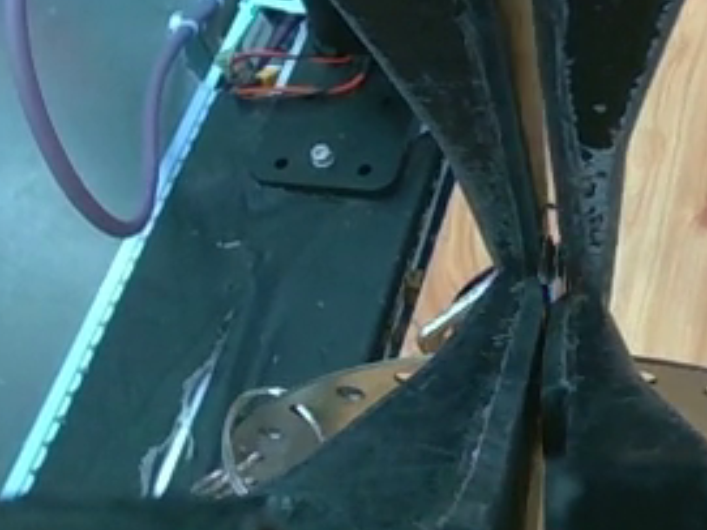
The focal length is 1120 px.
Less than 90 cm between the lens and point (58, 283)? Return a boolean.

True

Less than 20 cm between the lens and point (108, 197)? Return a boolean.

False

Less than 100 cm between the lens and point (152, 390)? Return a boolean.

True

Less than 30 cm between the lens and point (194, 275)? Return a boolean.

False

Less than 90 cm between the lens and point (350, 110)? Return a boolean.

True

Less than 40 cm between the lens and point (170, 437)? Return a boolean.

False

